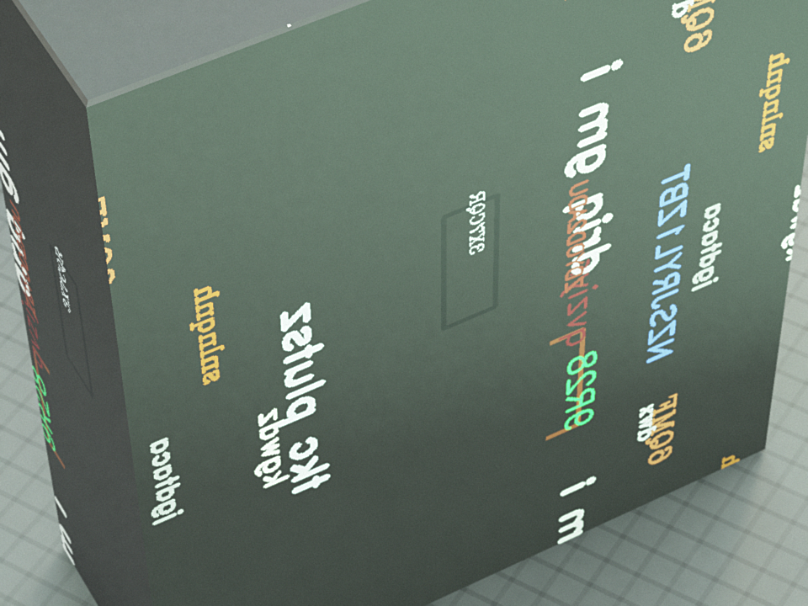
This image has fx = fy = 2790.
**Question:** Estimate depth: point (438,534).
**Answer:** Around 25.6 inches.

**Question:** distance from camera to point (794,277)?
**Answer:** Around 29.2 inches.

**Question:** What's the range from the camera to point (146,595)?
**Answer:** Around 24.2 inches.

